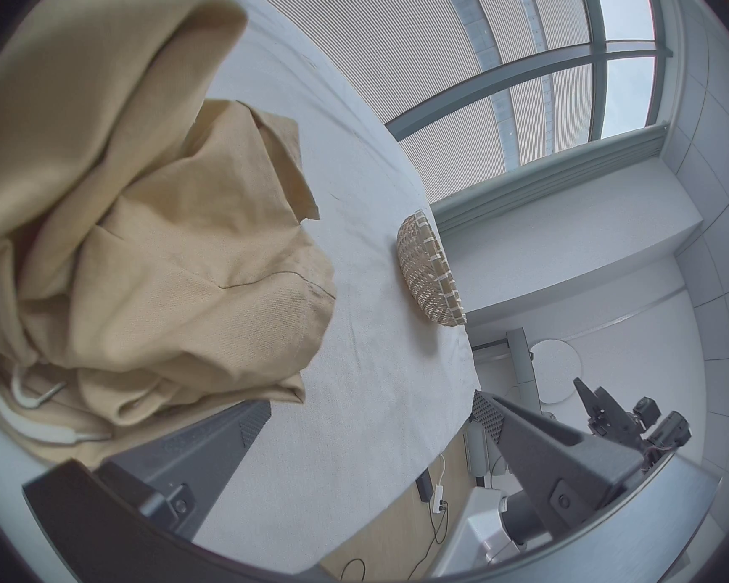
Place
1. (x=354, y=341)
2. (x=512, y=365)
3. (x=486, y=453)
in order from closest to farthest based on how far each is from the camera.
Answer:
1. (x=354, y=341)
2. (x=486, y=453)
3. (x=512, y=365)

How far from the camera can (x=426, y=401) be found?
0.37m

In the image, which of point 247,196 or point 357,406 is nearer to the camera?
point 247,196

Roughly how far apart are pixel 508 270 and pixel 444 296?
5.352 ft

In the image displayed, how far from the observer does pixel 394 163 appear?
2.600ft

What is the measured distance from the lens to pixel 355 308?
28.8 centimetres

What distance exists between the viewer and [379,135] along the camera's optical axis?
0.78 m

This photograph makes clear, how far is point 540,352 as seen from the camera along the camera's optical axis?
1842 mm

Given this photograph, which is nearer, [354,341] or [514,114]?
[354,341]

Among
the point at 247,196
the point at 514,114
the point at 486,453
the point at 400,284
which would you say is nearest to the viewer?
the point at 247,196

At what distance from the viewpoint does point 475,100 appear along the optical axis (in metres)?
0.91

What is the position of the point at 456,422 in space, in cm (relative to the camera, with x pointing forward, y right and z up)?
(49.4, 24.2, -34.6)

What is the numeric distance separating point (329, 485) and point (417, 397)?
0.739 ft

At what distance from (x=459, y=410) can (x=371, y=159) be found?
75.2cm

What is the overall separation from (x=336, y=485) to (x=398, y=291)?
0.31m

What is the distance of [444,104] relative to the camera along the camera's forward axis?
957 mm

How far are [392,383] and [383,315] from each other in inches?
4.13

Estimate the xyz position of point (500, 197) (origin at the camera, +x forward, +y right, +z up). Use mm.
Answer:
(1522, 1127, 773)

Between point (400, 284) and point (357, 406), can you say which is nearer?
point (357, 406)

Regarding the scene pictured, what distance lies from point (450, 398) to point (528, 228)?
180.3 cm

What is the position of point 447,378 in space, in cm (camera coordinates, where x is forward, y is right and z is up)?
(51.2, 21.1, -22.1)

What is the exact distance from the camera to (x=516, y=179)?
1340 millimetres

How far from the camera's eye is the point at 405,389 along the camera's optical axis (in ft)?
1.06
